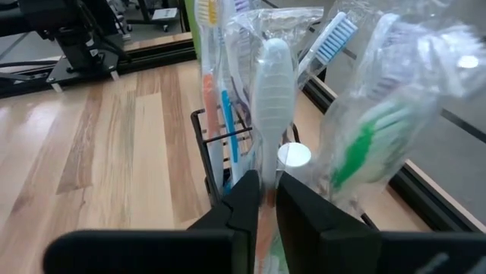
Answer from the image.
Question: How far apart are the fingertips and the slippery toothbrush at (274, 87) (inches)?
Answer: 1.6 in

